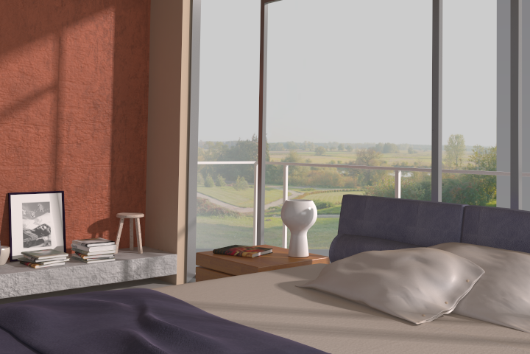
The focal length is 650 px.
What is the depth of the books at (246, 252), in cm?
408.4
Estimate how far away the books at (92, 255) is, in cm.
544.3
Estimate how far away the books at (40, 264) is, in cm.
521.8
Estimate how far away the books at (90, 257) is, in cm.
546.3
